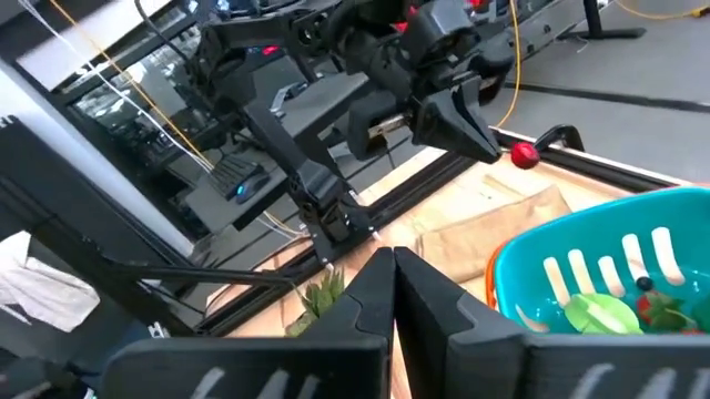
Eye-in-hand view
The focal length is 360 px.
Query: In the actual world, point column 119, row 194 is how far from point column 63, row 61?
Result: 3.8 ft.
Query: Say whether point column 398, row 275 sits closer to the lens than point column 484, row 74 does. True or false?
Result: True.
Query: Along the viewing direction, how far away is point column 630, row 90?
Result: 6.8 ft.
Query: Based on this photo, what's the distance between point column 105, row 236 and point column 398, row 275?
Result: 10.7 ft.
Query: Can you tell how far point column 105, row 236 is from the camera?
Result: 8.8 ft.
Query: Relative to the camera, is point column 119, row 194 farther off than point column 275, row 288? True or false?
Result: True.
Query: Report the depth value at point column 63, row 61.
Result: 9.4 ft.
